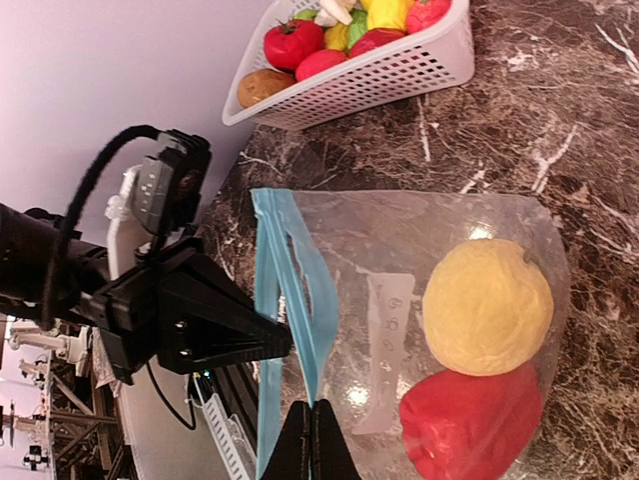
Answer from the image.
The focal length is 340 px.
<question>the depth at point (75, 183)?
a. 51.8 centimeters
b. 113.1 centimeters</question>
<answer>a. 51.8 centimeters</answer>
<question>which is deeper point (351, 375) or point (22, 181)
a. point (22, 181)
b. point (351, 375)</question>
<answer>a. point (22, 181)</answer>
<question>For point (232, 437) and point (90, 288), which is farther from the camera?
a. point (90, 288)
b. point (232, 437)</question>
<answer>b. point (232, 437)</answer>
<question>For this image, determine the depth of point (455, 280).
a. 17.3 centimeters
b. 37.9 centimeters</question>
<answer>a. 17.3 centimeters</answer>
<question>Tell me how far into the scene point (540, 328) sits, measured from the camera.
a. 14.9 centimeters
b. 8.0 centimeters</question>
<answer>a. 14.9 centimeters</answer>
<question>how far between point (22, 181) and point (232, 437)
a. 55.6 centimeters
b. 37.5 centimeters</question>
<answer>a. 55.6 centimeters</answer>
